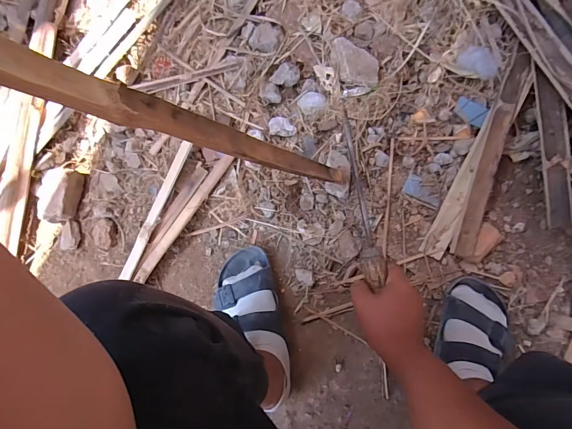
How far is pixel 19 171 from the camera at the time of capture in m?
0.749

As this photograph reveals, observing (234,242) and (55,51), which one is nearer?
(234,242)

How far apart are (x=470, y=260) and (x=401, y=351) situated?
30.6 cm

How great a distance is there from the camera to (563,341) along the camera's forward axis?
0.611 meters

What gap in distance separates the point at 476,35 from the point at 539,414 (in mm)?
604

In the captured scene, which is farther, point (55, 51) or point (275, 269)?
point (55, 51)

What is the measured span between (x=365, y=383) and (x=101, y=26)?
0.895 metres

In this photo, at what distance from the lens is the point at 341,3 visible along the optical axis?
709mm

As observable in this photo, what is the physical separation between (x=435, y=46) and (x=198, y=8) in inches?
18.92

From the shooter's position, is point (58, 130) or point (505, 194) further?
point (58, 130)

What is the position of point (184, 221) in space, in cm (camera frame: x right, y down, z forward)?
(-19.0, 1.3, 69.1)

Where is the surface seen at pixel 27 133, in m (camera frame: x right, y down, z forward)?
(-0.527, -0.164, 0.750)

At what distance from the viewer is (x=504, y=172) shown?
0.671 metres

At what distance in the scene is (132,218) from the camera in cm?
73.3

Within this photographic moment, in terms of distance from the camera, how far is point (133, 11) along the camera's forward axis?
785mm

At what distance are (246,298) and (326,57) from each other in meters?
0.469

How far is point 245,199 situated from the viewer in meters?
0.686

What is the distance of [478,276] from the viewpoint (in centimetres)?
63.5

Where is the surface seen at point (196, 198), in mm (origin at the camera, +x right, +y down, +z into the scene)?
(-169, -30, 695)

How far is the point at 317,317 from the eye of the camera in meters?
0.659

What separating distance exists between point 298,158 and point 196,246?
0.324 m
